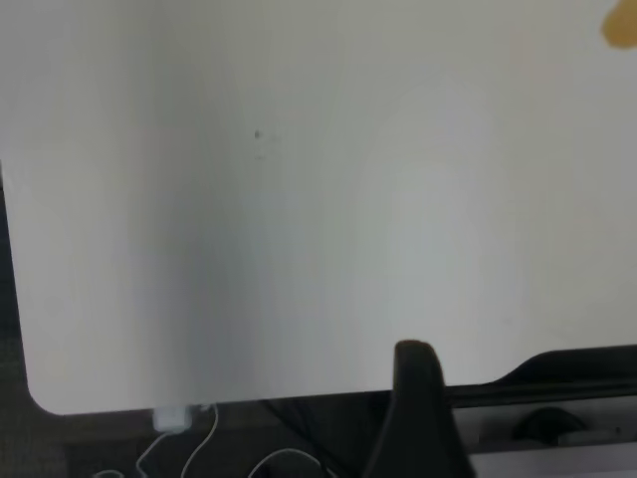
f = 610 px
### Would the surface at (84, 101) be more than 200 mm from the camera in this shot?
Yes

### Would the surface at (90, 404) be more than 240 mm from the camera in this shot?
Yes

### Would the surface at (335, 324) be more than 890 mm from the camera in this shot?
No

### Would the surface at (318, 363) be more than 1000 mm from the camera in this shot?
No

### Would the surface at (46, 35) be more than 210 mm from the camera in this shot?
Yes

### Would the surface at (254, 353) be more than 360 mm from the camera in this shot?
Yes

